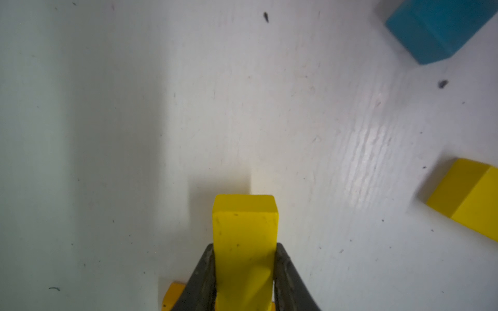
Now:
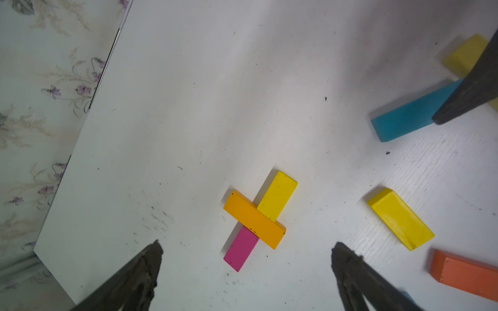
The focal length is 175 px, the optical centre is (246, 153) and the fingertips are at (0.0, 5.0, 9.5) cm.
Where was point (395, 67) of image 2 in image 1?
out of view
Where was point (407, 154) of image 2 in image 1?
[482, 74]
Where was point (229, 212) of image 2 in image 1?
out of view
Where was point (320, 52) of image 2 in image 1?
out of view
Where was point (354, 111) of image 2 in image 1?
[340, 20]
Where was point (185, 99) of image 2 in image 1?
out of view
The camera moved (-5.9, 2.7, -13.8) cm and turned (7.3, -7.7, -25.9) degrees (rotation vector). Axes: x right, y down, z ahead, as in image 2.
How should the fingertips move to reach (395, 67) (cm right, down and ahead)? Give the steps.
In image 1: out of view, so can't triangulate
Depth by eye ~ 21.0 cm
Right of the camera ~ 18.0 cm
Down from the camera ~ -9.7 cm
Offset = (right, down, depth) - fingertips = (18.0, -9.7, 21.0) - (0.0, 5.0, 9.5) = (18.0, -14.7, 11.5) cm
If I closed now, would that point be between the fingertips? no
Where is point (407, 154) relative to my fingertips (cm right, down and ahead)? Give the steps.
In image 1: (482, 74)
Lens distortion: small
Corrected for the turn = (482, 74) rotated by (-7.3, 7.7, 25.9) degrees = (569, 223)
Parallax in x = 569 - 407 = 162 px
Pixels from centre = 569 - 246 = 323 px
Depth = (focal length * move right - pixels from centre * move ahead) / parallax = (175 * (-5.9) - 323 * (-13.8)) / 162 = (-1032.5 - (-4457.4)) / 162 = 3424.9 / 162 = 21.1 cm
Right of the camera = (x - centre x) * depth / focal length = (407 - 246) * 21.1 / 175 = 19.4 cm
Down from the camera = (y - centre y) * depth / focal length = (154 - 153) * 21.1 / 175 = 0.1 cm
Offset = (right, down, depth) - fingertips = (19.4, 0.1, 21.1) - (0.0, 5.0, 9.5) = (19.4, -4.9, 11.6) cm
If I closed now, would that point be between the fingertips? no
